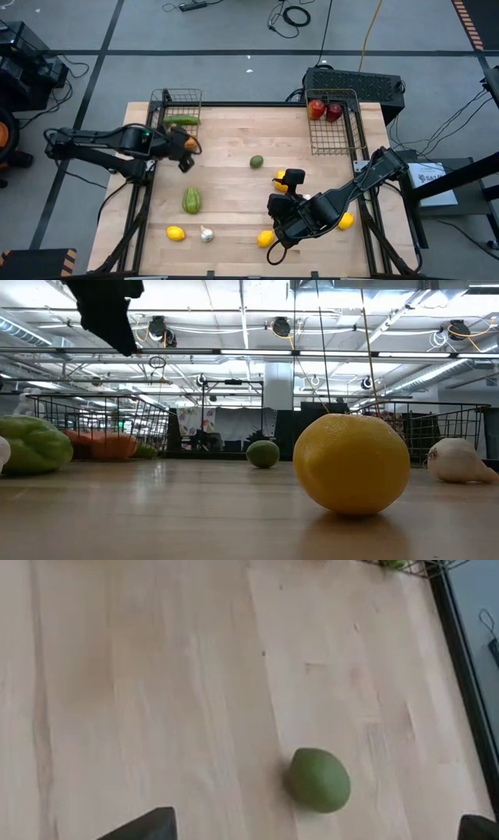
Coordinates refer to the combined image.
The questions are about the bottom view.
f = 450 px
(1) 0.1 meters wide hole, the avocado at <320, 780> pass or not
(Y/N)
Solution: Y
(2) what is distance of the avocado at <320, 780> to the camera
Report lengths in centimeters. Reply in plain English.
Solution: The camera is separated from the avocado at <320, 780> by 36.9 centimeters.
